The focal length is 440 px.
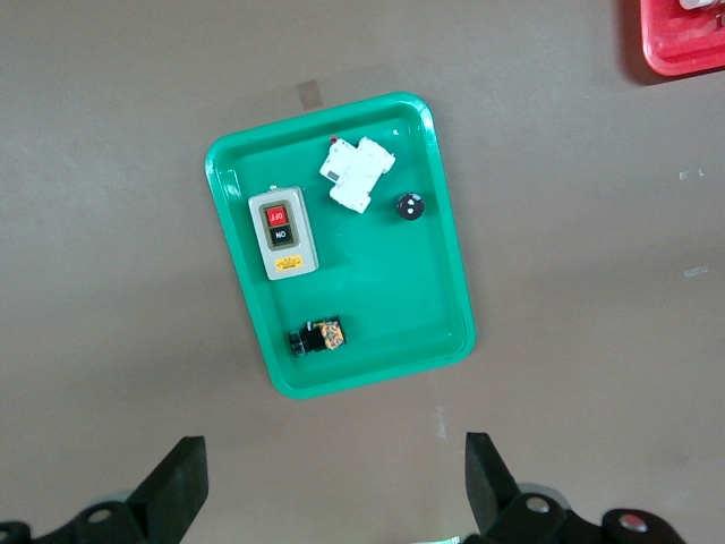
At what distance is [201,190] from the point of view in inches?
20.78

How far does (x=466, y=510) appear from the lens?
63.9cm

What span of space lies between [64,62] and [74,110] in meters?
0.051

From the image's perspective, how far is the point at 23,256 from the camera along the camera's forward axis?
540mm

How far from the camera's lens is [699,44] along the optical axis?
50.0 cm

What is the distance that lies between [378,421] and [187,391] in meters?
0.261

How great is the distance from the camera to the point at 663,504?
2.114ft

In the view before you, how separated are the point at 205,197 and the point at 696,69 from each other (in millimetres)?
586

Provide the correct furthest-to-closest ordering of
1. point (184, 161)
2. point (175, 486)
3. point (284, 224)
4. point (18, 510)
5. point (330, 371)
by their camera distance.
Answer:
point (18, 510), point (330, 371), point (184, 161), point (284, 224), point (175, 486)

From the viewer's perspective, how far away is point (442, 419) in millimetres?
605

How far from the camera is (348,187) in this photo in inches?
19.60

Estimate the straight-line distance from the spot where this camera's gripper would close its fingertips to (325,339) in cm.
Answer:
38.2

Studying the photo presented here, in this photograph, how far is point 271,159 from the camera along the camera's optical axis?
1.707 feet

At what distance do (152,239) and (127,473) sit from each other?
0.338 metres

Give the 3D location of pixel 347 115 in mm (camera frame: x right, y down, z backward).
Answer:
(-21, -182, -492)

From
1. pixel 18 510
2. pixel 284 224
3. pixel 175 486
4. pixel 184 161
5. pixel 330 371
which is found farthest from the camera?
pixel 18 510

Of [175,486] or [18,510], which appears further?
[18,510]

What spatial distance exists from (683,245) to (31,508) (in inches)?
37.70

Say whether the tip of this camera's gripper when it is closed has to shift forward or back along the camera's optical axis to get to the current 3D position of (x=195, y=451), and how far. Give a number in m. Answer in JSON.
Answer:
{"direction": "back", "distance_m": 0.024}

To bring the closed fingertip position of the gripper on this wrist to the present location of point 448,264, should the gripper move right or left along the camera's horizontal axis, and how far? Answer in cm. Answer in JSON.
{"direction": "right", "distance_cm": 10.9}

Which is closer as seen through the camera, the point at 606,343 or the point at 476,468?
the point at 476,468

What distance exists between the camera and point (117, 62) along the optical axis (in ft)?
1.620

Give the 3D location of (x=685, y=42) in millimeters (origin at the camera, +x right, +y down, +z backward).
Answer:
(366, -268, -500)

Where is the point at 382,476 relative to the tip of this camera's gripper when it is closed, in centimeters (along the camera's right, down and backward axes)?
(3.3, 22.2, -45.9)

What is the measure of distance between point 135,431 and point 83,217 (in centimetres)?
29.4

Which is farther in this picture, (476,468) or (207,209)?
(207,209)

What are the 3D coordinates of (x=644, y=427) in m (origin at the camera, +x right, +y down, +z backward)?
(0.393, 0.213, -0.615)
